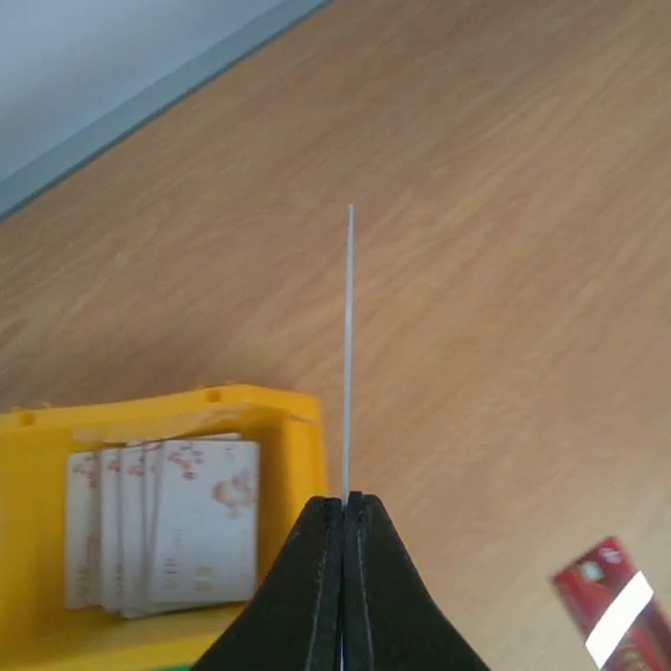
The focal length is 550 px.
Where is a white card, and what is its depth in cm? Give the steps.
Pixel: (81, 496)
Edges: (81, 453), (81, 607)
Span in the image = 607 − 453 = 154 px
Physical span ≈ 8.3 cm
Depth = focal length × physical span / span in the image = 550 × 8.3 / 154 = 29.6 cm
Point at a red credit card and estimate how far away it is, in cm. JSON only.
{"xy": [605, 594], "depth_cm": 34.1}
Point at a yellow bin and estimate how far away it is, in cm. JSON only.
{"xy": [3, 618], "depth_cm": 24.8}
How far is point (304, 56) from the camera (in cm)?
42.8
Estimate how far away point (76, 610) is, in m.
0.29
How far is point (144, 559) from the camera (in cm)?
29.9
